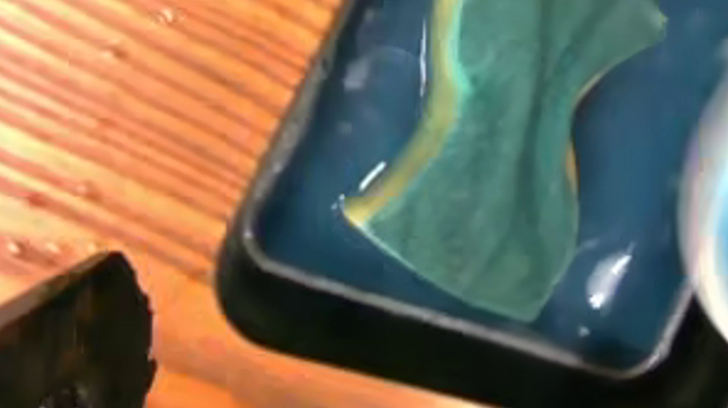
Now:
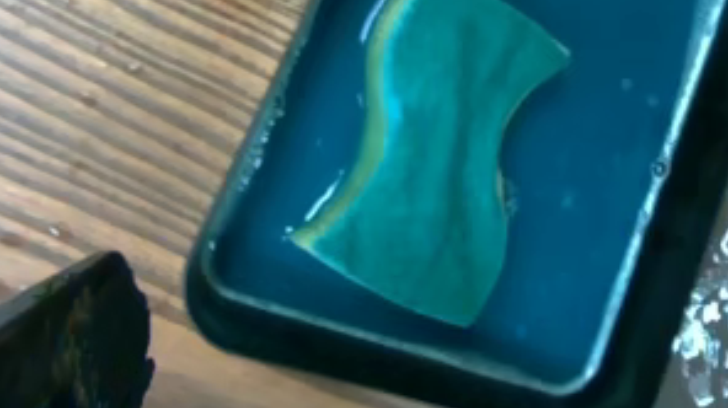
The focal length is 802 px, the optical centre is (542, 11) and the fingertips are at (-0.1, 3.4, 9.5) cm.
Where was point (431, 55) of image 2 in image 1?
[507, 21]
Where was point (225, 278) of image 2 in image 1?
[266, 249]
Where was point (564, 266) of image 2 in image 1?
[637, 250]
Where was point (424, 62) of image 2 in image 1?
[498, 29]
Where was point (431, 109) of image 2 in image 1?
[503, 84]
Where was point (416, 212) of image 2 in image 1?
[481, 197]
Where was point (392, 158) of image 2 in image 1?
[457, 136]
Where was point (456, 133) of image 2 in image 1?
[529, 112]
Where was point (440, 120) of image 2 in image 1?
[513, 97]
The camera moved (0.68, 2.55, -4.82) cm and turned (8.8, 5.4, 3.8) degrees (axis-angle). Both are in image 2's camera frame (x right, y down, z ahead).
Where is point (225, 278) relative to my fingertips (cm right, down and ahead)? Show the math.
Match in image 1: (266, 249)
Lens distortion: small
With the camera's turn undone = (266, 249) rotated by (-8.8, -5.4, -3.8) degrees = (180, 426)
Disparity in y = 426 - 278 = 148 px
Pixels from centre = 426 - 11 = 415 px
Depth = (focal length · move down - pixels from centre · move ahead) / disparity = (802 · 2.55 - 415 · (-4.82)) / 148 = (2045.1 - (-2000.3)) / 148 = 4045.4 / 148 = 27.3 cm
Right of the camera = (x - centre x) · depth / focal length = (225 - 542) · 27.3 / 802 = -10.8 cm
Down from the camera = (y - centre y) · depth / focal length = (278 - 11) · 27.3 / 802 = 9.1 cm
Offset = (right, down, depth) - fingertips = (-10.8, 9.1, 27.3) - (-0.1, 3.4, 9.5) = (-10.7, 5.7, 17.8) cm
Between the fingers? no
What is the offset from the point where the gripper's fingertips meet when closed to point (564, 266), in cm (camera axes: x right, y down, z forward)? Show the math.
Match in image 1: (637, 250)
Lens distortion: small
With the camera's turn undone = (637, 250) rotated by (-8.8, -5.4, -3.8) degrees = (585, 384)
Disparity in y = 384 - 266 = 118 px
Pixels from centre = 384 - 11 = 373 px
Depth = (focal length · move down - pixels from centre · move ahead) / disparity = (802 · 2.55 - 373 · (-4.82)) / 118 = (2045.1 - (-1797.86)) / 118 = 3842.96 / 118 = 32.6 cm
Right of the camera = (x - centre x) · depth / focal length = (564 - 542) · 32.6 / 802 = 0.9 cm
Down from the camera = (y - centre y) · depth / focal length = (266 - 11) · 32.6 / 802 = 10.4 cm
Offset = (right, down, depth) - fingertips = (0.9, 10.4, 32.6) - (-0.1, 3.4, 9.5) = (1.0, 7.0, 23.1) cm
Between the fingers? no
